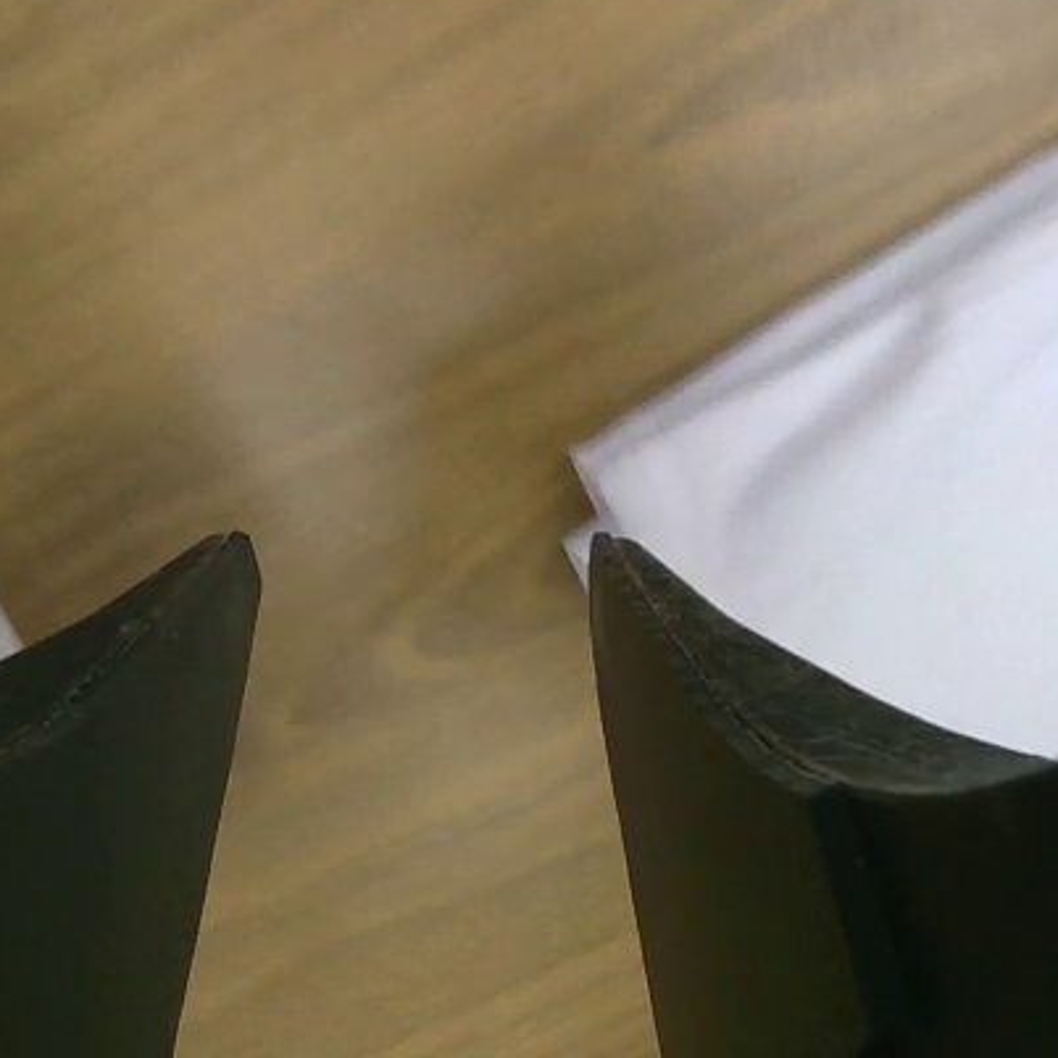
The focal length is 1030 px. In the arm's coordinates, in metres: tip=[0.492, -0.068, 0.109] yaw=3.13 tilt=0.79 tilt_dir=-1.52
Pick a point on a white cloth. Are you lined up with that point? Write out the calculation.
White cloth: pixel (988, 480)
Going straight down, the gripper lands at: (464, 471)
Error right in the picture: about 0.120 m
Error up in the picture: about -0.003 m
Picture right, in the arm's axes = (cos(yaw), sin(yaw)) = (cos(3.13), sin(3.13)) = (-1.000, 0.012)
Picture up, in the arm's axes = (-sin(yaw), cos(yaw)) = (-0.012, -1.000)
Move = error right * picture right + error up * picture up = 0.120 * (-1.000, 0.012) + (-0.003) * (-0.012, -1.000) = (-0.120, 0.004) m
Goal = tip + move = (0.492, -0.068) + (-0.120, 0.004) = (0.372, -0.064) m
Distance to move = sqrt((-0.120)^2 + 0.004^2) = 0.120 m
Lined up (within 0.02 m)? 0.120 >= 0.02, so no
